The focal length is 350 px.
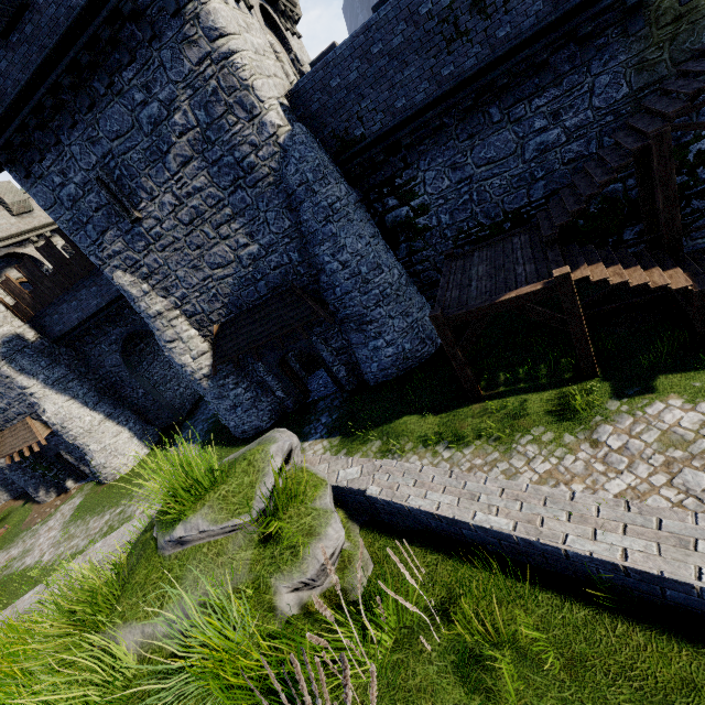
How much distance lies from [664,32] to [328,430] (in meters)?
15.0

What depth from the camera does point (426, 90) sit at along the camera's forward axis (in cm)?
1033

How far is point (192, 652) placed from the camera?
3.32 meters

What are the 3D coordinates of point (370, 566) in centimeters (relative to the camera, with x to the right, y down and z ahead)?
(21, 245, 403)

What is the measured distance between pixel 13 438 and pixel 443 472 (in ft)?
93.2

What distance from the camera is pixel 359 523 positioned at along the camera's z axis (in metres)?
4.54

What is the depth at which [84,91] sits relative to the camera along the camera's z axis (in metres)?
10.7

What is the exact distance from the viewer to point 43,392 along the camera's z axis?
1991 cm

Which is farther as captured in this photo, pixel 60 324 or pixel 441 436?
pixel 60 324

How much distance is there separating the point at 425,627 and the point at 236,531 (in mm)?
2246

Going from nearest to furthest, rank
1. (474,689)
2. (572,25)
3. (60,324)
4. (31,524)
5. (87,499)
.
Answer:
(474,689), (572,25), (60,324), (87,499), (31,524)

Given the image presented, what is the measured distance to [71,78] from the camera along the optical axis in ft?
34.3

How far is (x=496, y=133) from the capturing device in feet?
35.7

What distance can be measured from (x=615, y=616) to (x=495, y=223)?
12221 mm

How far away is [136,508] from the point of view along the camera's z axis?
17.7m

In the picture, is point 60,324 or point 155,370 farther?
point 155,370

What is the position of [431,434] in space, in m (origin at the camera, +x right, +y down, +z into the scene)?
(2.41, 2.51, 10.79)

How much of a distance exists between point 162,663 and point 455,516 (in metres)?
3.37

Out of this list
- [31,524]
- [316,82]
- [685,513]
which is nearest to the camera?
[685,513]

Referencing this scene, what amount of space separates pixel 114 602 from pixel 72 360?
2304cm

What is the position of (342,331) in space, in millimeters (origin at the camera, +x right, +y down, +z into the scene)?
(-428, -879, 14422)

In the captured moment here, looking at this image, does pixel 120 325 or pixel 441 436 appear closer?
pixel 441 436

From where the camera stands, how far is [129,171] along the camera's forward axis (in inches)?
472
